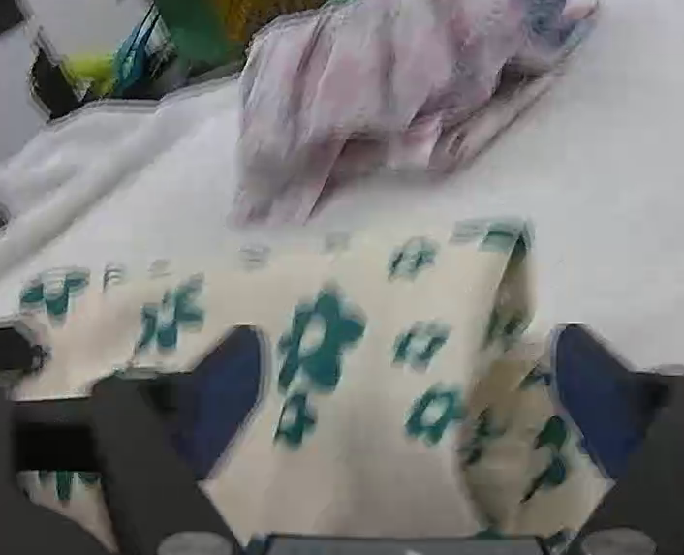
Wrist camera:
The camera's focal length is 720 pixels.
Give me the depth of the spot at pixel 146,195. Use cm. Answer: 58.3
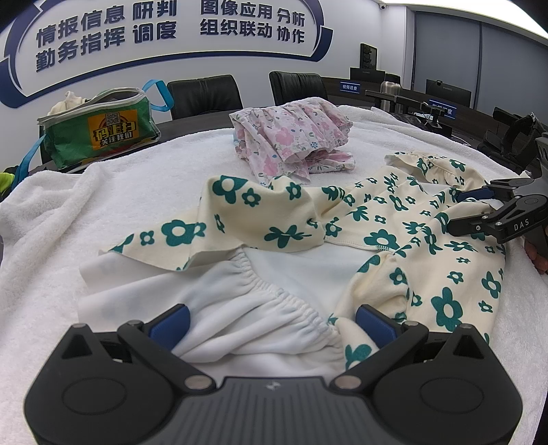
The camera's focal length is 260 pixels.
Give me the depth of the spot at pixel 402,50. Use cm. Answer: 285.6
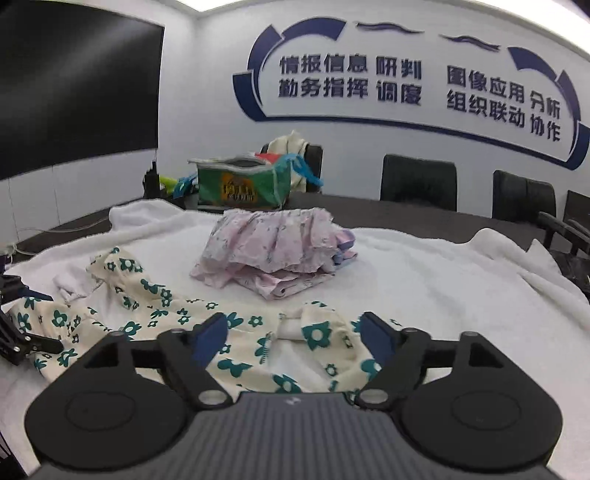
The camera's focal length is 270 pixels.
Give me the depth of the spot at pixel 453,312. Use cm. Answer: 31.2
